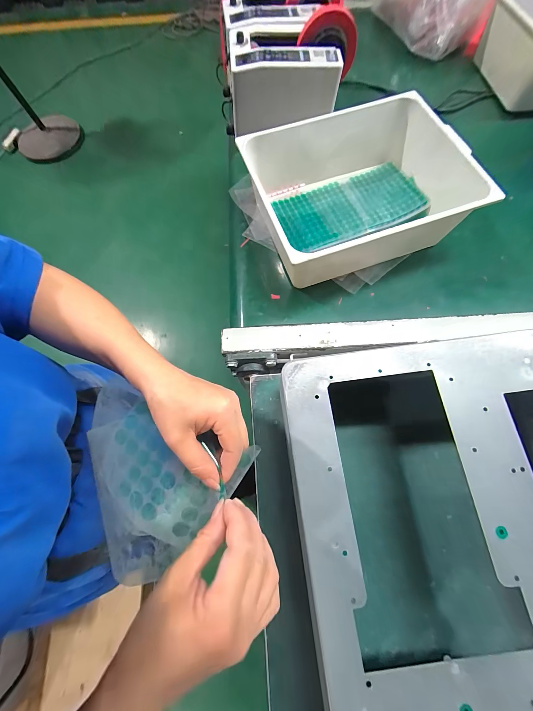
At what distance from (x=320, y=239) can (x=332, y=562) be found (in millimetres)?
505

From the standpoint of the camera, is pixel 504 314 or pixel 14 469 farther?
pixel 504 314

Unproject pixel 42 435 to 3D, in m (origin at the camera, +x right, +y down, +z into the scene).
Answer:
(-0.179, 0.064, 0.210)

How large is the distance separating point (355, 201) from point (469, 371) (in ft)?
1.338

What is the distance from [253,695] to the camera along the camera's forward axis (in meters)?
1.045

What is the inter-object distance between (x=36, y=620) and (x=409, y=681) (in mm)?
391

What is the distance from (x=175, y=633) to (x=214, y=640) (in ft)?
0.075

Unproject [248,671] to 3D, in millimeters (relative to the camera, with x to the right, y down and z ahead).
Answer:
(-77, 1338, 1109)

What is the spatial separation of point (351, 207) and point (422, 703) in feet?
2.253

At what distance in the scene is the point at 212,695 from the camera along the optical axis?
1091 millimetres

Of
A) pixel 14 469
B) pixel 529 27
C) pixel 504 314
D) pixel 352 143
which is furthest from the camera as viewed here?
pixel 529 27

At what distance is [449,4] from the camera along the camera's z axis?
0.621m

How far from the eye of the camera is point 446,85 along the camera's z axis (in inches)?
31.74

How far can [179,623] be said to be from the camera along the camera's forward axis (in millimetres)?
147

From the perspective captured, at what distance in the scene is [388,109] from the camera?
1.640 ft

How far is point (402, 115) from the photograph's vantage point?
503 mm

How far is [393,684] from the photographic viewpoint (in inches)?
9.50

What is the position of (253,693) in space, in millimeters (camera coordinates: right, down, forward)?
(-52, 1356, 1052)

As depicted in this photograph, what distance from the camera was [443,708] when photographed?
0.234 metres

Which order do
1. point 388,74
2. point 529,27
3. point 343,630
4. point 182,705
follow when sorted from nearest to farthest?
point 343,630, point 529,27, point 388,74, point 182,705

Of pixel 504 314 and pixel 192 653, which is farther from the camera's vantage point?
pixel 504 314

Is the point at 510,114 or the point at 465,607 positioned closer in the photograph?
the point at 465,607

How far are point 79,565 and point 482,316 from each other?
68.9 cm
